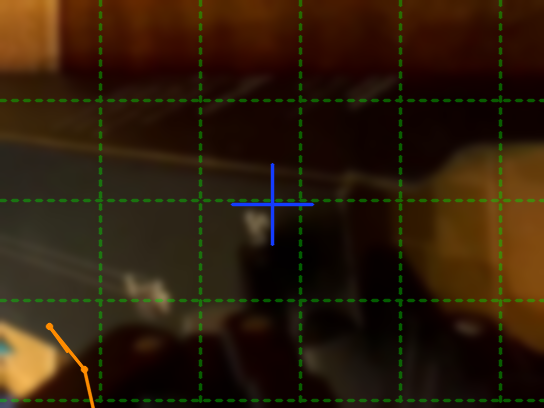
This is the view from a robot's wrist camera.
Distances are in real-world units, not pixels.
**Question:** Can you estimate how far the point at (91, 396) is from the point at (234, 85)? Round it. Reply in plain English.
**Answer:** Just about 14cm.

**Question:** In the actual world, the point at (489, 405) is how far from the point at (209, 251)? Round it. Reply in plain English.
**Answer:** The distance is about 9cm.

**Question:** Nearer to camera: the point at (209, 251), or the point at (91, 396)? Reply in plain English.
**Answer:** It's the point at (91, 396).

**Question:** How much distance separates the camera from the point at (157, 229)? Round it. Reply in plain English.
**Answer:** It's about 19cm away.

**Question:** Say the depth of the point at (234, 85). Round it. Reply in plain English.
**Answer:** 22cm, roughly.

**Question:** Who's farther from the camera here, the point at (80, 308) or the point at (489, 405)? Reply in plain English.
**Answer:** The point at (80, 308) is deeper.

